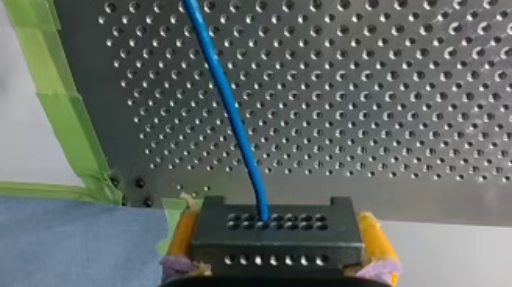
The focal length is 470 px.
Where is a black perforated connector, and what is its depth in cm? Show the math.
Location: (278, 247)
Edge pixels: (191, 235), (361, 235)
Size in pixels = 361 - 191 = 170 px
True size ≈ 4.2 cm
Depth = focal length × true size / size in pixels = 470 × 4.2 / 170 = 11.6 cm
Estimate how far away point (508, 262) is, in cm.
53.1
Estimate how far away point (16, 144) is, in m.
0.496
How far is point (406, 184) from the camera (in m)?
0.454
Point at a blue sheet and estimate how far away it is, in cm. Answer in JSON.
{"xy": [35, 269], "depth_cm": 65.6}
